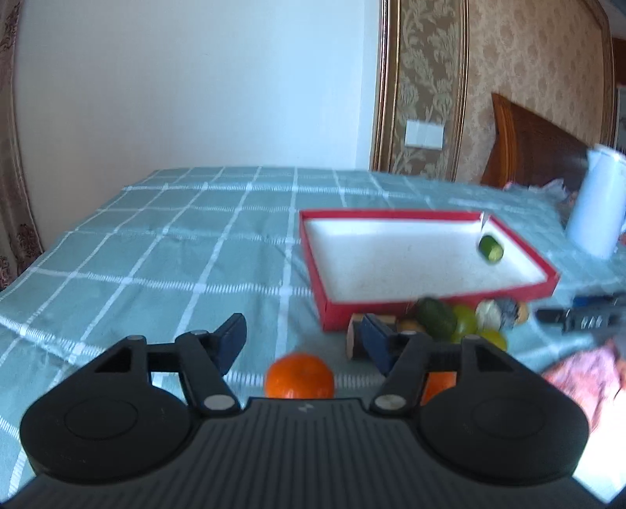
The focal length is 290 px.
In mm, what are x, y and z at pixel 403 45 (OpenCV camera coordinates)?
(320, -657, 743)

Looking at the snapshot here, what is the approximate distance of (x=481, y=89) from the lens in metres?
0.945

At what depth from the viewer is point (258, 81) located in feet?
2.551

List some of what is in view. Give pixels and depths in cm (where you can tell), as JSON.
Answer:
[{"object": "tray", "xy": [391, 213], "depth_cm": 39.8}, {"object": "orange", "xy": [299, 376]}]

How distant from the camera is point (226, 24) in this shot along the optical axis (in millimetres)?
660

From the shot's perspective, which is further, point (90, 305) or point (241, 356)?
point (90, 305)

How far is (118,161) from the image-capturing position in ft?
2.485

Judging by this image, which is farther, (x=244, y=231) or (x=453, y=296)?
(x=244, y=231)

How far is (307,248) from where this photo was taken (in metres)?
0.295

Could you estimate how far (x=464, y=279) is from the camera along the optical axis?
0.310 metres

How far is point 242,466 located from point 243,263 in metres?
0.288

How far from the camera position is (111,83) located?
63.5cm

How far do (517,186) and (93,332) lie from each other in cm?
143.7

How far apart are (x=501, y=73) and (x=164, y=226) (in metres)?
1.452

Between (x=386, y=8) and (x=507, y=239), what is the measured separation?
79.7 centimetres

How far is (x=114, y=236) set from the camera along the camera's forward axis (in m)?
0.358

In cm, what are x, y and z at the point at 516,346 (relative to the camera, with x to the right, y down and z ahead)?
(20.3, 9.5, 21.4)

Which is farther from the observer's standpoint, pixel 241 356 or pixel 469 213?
pixel 469 213
